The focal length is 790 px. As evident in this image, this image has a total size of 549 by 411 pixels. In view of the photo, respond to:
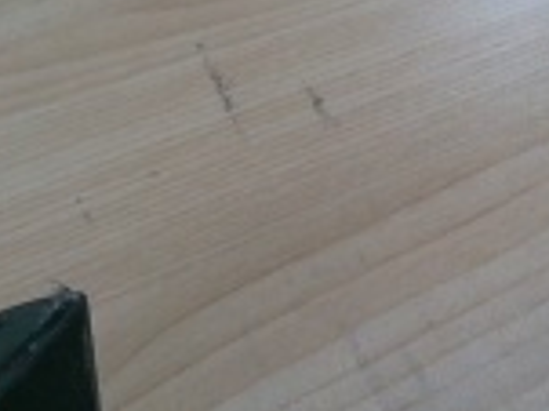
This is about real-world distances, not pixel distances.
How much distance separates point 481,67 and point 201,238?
85 mm

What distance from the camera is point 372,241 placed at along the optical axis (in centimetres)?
17.8

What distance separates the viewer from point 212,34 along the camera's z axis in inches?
9.11

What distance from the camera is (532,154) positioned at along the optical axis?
18.5cm

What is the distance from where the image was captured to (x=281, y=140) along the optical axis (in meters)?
0.20

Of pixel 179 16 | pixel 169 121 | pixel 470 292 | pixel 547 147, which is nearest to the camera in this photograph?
pixel 470 292

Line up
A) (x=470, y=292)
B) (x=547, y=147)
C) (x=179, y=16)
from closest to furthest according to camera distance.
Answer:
1. (x=470, y=292)
2. (x=547, y=147)
3. (x=179, y=16)

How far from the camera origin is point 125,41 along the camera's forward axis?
9.30 inches

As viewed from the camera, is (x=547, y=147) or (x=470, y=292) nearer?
(x=470, y=292)

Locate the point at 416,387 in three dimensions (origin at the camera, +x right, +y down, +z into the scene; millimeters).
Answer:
(29, 36, 154)

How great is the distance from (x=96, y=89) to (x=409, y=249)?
0.333ft

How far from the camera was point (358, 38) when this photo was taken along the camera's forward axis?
22.1 centimetres

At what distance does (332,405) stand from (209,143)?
0.262 ft

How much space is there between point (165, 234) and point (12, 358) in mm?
110

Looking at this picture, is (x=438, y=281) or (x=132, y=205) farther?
(x=132, y=205)

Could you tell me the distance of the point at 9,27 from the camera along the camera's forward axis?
249mm

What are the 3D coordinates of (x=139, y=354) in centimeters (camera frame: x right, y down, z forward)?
(-2.8, 3.2, 17.1)

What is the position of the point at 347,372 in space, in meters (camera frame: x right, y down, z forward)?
(0.015, 0.034, 0.159)

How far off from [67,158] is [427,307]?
102mm

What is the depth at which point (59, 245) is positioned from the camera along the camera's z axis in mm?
194

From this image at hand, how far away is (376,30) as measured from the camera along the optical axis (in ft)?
0.73

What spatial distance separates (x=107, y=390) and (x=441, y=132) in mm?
99
